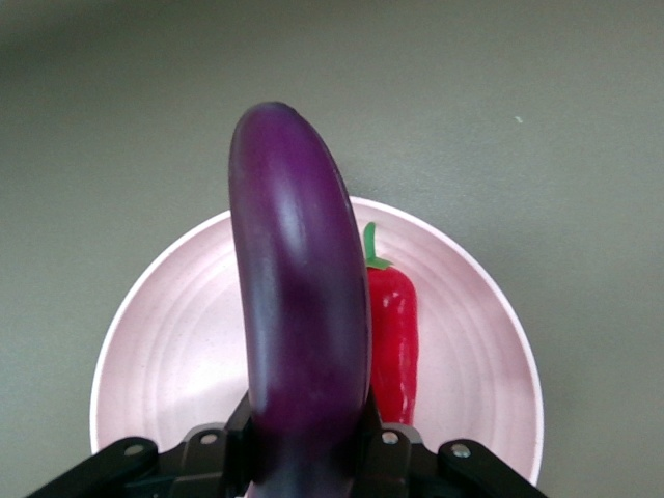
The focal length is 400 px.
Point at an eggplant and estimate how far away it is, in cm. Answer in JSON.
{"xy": [296, 233], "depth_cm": 10.1}
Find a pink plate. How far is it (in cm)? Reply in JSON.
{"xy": [171, 365], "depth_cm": 19.1}
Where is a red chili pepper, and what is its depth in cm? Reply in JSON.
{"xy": [390, 287], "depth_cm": 17.1}
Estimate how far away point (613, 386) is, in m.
0.20
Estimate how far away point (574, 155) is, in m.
0.20
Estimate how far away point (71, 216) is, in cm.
20.8
